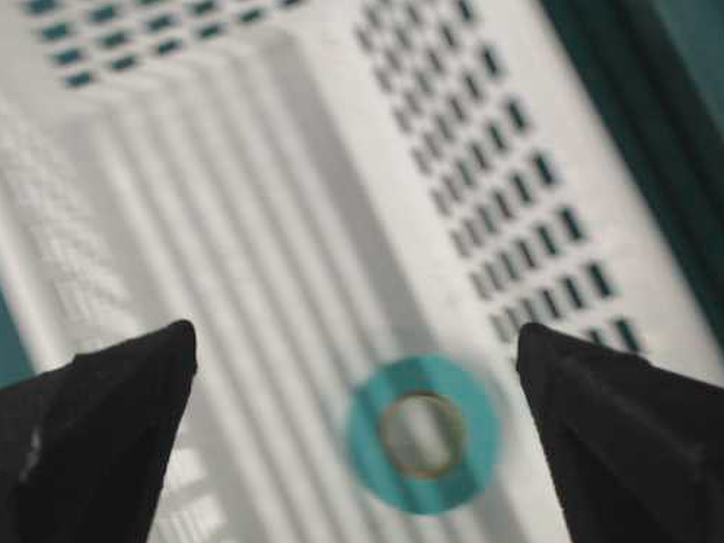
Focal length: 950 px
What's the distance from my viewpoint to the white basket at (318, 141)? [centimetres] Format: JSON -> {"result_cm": 34}
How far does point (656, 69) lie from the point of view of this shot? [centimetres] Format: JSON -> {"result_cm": 36}
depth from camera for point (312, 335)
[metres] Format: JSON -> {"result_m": 0.33}
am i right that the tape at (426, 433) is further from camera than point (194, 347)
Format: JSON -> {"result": true}
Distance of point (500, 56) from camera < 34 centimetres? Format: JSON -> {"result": true}
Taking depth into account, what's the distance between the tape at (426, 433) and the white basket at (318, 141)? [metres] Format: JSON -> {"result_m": 0.11}
